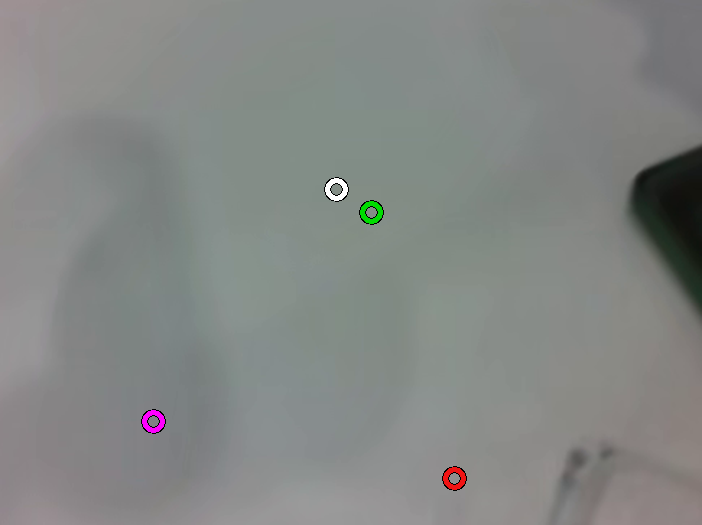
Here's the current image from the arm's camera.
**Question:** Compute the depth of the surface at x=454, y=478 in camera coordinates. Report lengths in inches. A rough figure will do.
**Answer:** 12 inches.

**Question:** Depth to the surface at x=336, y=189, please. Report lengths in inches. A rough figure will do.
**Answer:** 14 inches.

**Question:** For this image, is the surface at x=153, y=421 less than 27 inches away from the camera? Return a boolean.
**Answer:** True

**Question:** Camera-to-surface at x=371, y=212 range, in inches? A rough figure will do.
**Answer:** 14 inches.

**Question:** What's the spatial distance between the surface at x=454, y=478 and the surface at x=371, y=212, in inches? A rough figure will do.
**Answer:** 4 inches.

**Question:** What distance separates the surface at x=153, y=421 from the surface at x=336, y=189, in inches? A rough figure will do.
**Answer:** 5 inches.

